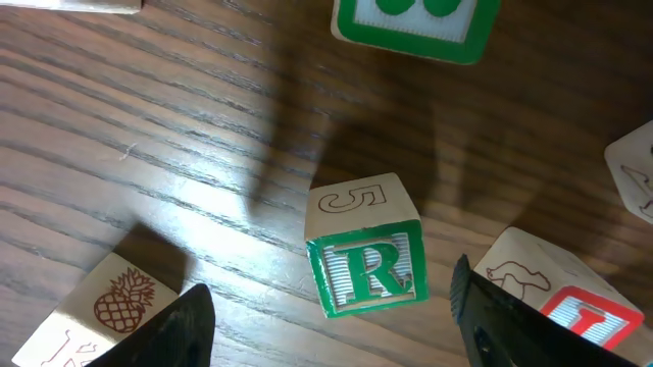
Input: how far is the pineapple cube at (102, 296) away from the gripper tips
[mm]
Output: 71 millimeters
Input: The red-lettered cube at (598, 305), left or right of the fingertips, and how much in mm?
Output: 78 millimeters right
